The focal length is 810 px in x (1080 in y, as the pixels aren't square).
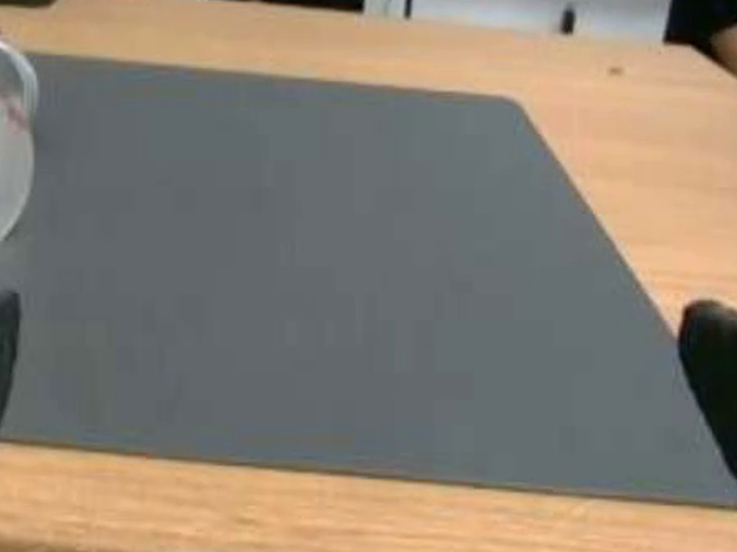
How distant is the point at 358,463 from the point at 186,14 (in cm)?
58.8

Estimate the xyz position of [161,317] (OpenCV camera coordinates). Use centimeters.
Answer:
(-8.6, 1.3, 32.9)

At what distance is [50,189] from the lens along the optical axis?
41.2 cm

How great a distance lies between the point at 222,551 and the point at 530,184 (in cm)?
31.5

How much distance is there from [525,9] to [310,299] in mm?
2788

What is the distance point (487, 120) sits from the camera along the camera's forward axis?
23.30 inches

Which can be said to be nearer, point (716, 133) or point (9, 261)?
point (9, 261)

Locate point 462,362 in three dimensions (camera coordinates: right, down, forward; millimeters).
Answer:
(37, 26, 329)

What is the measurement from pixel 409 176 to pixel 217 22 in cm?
35.5

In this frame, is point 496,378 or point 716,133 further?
point 716,133

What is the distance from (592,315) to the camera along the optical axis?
0.373 meters

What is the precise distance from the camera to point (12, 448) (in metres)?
0.253

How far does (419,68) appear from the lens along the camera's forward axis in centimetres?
68.7

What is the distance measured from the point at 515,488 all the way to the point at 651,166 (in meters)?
0.326

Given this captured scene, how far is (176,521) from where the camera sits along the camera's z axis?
9.45 inches

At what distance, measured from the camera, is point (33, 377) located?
285mm

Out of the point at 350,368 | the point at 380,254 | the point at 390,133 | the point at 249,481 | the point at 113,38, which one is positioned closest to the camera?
the point at 249,481

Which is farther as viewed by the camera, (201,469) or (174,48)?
(174,48)

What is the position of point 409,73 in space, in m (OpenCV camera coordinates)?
(0.033, -0.125, 0.675)

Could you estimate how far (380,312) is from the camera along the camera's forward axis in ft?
1.158

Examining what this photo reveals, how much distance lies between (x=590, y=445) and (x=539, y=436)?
0.058 ft

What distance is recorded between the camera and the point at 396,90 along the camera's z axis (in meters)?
0.630

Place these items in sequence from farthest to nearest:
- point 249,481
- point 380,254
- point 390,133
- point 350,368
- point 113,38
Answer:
1. point 113,38
2. point 390,133
3. point 380,254
4. point 350,368
5. point 249,481
